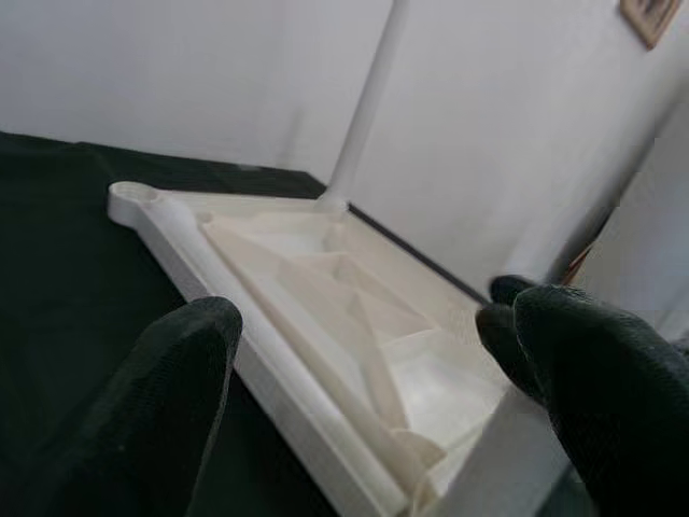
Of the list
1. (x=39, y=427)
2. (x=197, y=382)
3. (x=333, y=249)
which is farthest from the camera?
(x=333, y=249)

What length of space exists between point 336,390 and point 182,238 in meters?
0.231

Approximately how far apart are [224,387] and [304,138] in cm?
80.8

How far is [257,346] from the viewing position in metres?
0.331

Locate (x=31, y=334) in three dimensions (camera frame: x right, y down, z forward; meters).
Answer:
(-0.225, 0.057, 0.308)

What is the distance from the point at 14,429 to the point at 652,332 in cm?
31.1

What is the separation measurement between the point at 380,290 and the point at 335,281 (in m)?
0.057

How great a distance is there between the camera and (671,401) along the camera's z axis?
0.060 metres

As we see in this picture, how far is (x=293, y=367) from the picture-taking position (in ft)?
1.084

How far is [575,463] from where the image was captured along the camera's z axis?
3.01 inches

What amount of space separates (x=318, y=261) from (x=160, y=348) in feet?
1.591

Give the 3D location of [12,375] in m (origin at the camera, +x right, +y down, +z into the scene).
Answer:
(-0.214, 0.077, 0.276)

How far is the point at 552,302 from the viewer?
0.285 feet

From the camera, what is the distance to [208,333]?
8.2 cm

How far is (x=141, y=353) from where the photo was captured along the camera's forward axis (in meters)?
0.072

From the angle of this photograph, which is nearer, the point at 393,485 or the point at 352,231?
the point at 393,485

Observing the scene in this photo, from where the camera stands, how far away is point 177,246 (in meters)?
0.427

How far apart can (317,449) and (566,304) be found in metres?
0.236

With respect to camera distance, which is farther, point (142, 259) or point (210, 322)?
point (142, 259)

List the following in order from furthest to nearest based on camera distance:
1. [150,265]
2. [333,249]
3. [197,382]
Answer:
1. [333,249]
2. [150,265]
3. [197,382]

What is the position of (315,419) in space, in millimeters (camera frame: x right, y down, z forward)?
(-22, 110, 290)

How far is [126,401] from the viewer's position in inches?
2.46

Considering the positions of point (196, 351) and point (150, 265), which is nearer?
point (196, 351)
